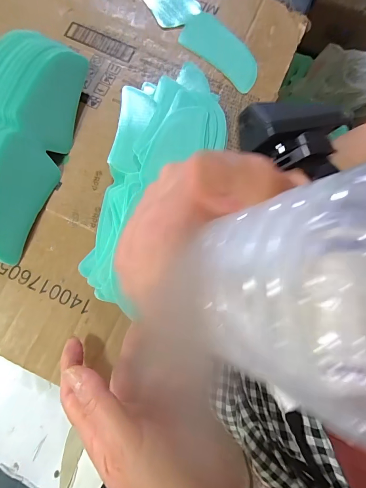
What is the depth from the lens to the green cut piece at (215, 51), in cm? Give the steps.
Edge pixels: (186, 22), (256, 79)
Real size across the line of sight ~ 11.3 cm
Size in pixels = sqrt((256 - 186)**2 + (79 - 22)**2) = 90 px
Focal length ~ 290 px
Distance from the camera = focal length * real size / size in pixels = 290 * 11.3 / 90 = 36.4 cm
